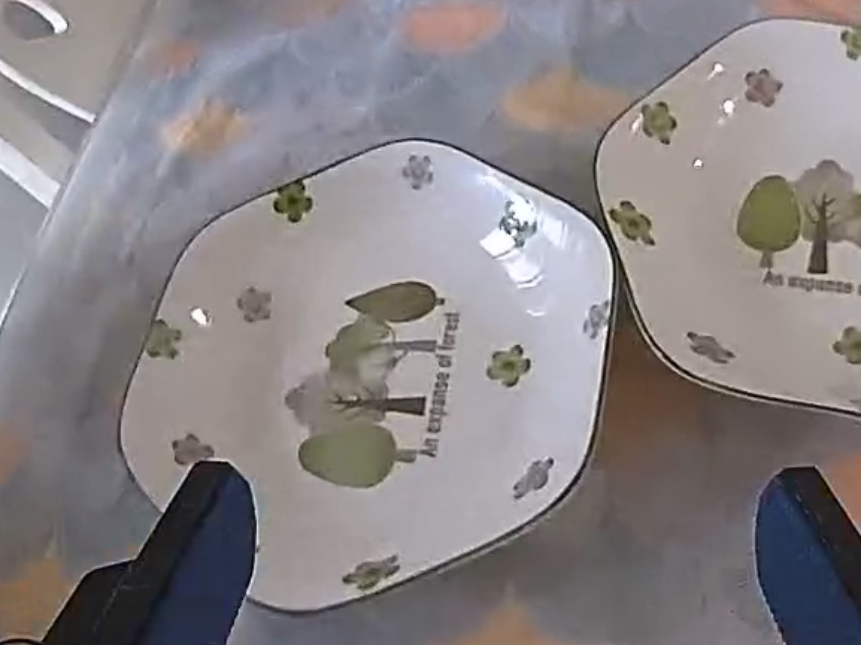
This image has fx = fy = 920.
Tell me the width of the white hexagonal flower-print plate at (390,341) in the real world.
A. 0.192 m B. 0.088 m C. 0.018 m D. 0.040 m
A
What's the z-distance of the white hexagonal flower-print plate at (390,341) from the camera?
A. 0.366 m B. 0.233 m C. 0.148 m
A
